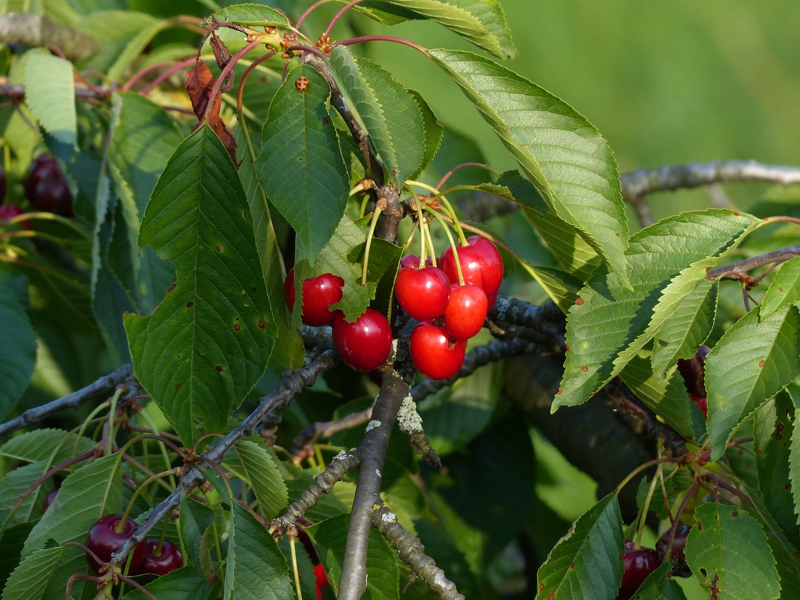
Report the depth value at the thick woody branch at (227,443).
39.6 centimeters
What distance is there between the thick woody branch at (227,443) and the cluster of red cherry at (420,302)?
8.7 centimeters
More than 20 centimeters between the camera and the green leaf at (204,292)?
Yep
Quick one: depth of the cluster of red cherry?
39.2 centimeters
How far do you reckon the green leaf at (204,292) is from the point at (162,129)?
19.2 centimeters
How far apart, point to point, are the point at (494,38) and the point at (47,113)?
24.9 centimeters
